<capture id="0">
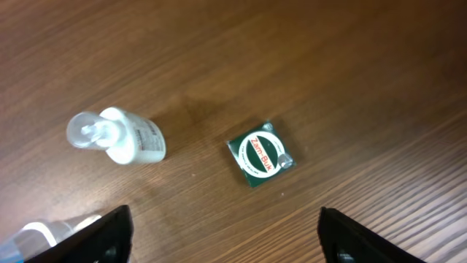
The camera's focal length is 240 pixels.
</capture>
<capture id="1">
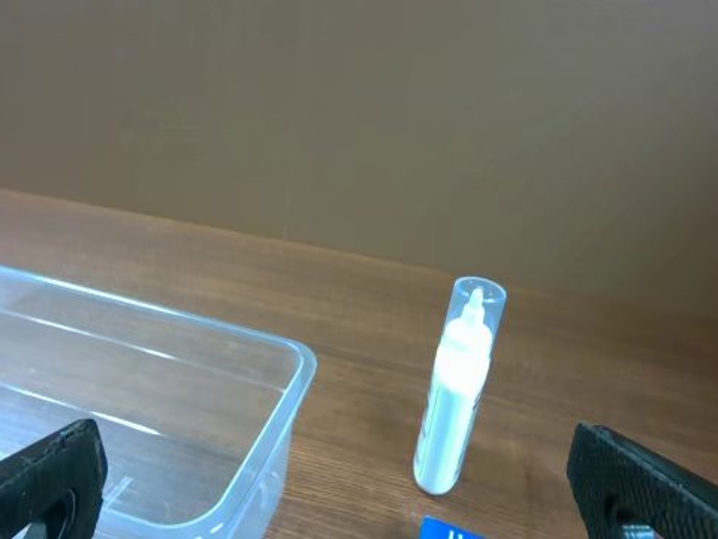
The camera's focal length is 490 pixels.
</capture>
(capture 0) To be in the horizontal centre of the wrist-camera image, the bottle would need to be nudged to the right.
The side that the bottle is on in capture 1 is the right.
